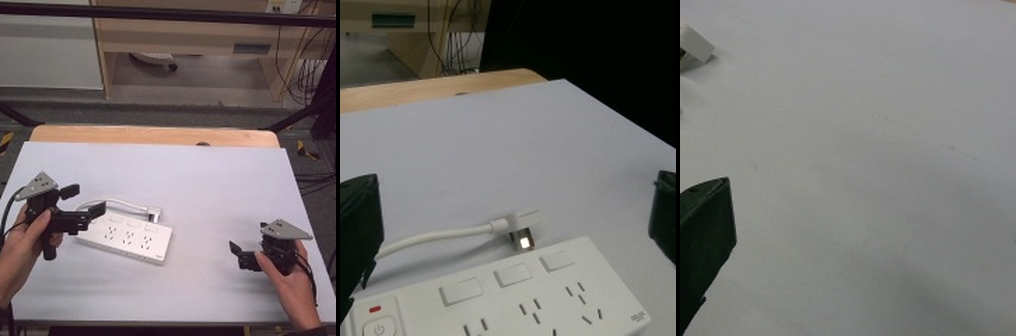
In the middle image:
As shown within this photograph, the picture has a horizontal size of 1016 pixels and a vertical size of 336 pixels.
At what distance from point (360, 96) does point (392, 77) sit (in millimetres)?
1376

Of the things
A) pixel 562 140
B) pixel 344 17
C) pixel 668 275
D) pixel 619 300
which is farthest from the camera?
pixel 344 17

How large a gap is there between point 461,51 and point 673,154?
1.49 m

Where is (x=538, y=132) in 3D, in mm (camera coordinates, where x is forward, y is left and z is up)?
(466, -44, 54)

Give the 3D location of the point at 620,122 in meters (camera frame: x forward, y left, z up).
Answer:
(0.579, -0.207, 0.084)

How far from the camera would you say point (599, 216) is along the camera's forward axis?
35.8cm

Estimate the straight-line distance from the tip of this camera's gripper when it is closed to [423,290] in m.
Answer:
0.13

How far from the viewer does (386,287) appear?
8.81 inches

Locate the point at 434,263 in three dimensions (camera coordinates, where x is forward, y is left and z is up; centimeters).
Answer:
(25.1, 6.2, -8.0)

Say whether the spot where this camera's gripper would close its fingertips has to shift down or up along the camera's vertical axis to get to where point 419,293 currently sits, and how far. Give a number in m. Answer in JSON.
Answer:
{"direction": "down", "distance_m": 0.078}

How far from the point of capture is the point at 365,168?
1.016 feet

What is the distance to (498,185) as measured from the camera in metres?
0.35

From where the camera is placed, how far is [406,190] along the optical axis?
0.992 ft

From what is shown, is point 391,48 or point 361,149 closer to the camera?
point 361,149

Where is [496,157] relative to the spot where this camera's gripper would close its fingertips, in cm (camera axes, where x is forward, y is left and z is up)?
(27.4, 1.7, 2.1)

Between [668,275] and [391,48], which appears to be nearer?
[668,275]

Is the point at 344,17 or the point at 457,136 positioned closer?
the point at 457,136

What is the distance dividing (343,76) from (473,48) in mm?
746

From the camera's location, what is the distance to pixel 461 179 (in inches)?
13.33

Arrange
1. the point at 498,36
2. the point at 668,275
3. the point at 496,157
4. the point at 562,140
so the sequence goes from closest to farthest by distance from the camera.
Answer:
the point at 668,275 < the point at 496,157 < the point at 562,140 < the point at 498,36

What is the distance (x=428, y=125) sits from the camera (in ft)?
1.31

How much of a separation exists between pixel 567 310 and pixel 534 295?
27mm

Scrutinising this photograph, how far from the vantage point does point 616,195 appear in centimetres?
39.9

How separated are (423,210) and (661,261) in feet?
0.83

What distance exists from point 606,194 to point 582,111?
0.732 ft

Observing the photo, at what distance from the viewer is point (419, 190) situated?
30.7 cm

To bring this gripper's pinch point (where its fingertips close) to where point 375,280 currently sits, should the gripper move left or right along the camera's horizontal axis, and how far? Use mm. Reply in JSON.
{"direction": "left", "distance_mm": 102}
